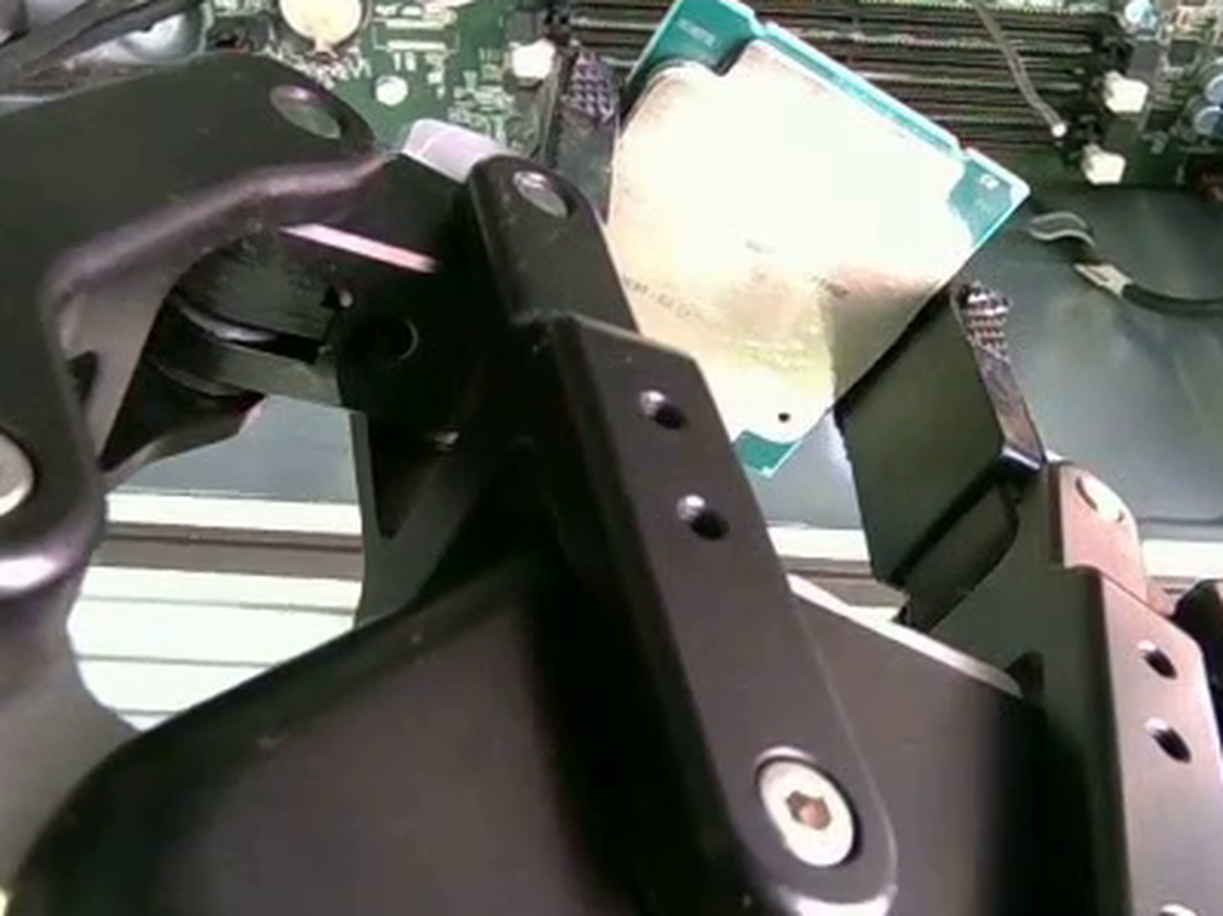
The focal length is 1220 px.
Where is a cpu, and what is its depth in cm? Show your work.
Location: (780, 231)
Edges: (630, 89), (896, 334)
Size in pixels = √((896 - 630)² + (334 - 89)²) = 362 px
True size ≈ 4.5 cm
Depth = focal length × true size / size in pixels = 1220 × 4.5 / 362 = 15.2 cm
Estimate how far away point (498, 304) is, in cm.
10.4
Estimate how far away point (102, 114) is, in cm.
9.2
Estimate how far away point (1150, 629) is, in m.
0.105
